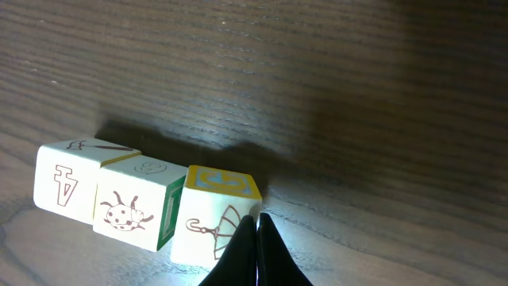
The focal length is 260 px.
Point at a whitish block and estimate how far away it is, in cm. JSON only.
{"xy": [140, 187], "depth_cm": 10.2}
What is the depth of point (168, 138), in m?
0.13
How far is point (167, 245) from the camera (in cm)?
13.8
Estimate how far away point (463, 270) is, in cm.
11.2
